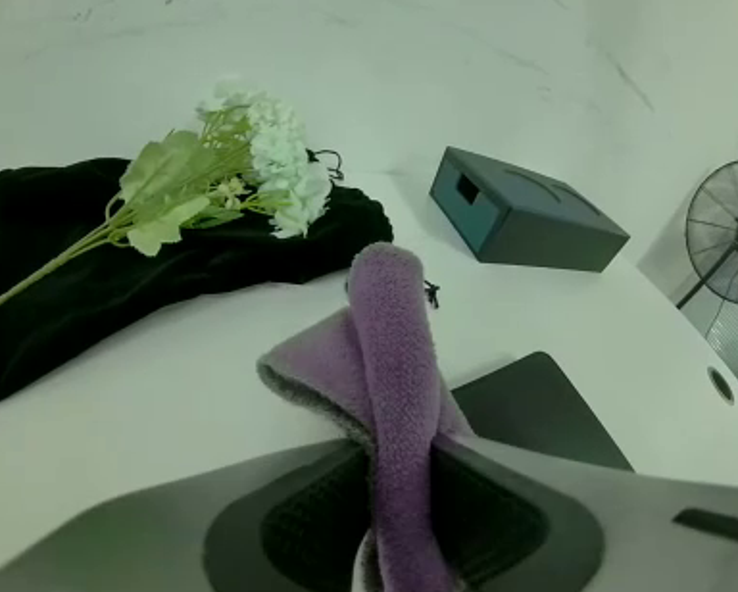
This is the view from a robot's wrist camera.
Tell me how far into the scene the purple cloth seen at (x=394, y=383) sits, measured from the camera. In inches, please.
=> about 3.7 inches
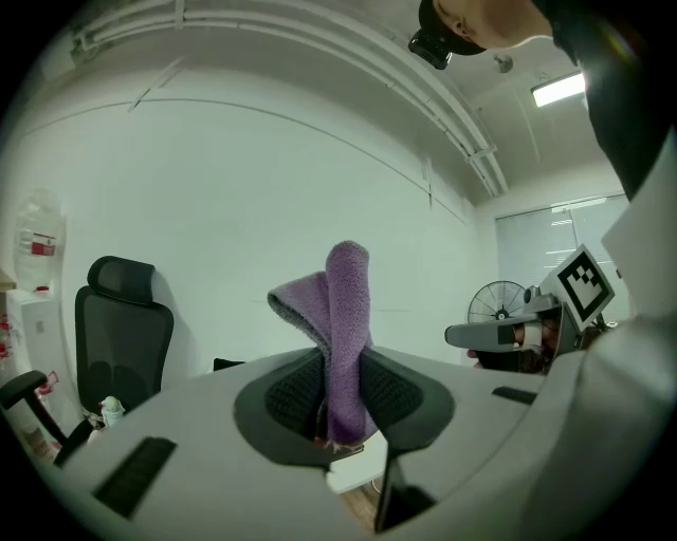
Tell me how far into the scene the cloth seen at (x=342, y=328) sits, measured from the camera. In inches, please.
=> about 3.9 inches
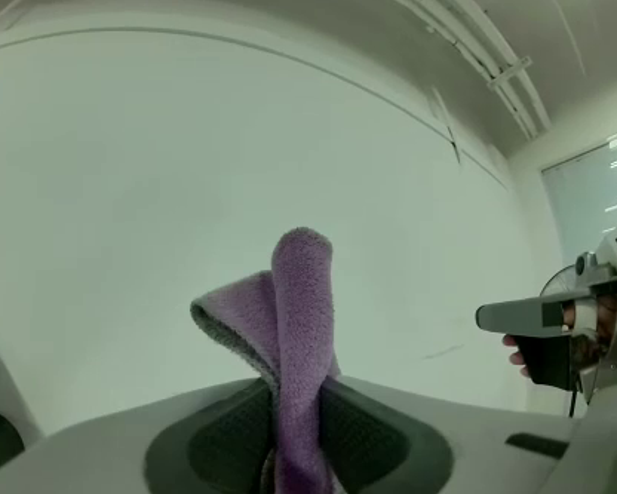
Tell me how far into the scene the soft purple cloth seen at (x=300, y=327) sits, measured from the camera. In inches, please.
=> about 3.7 inches
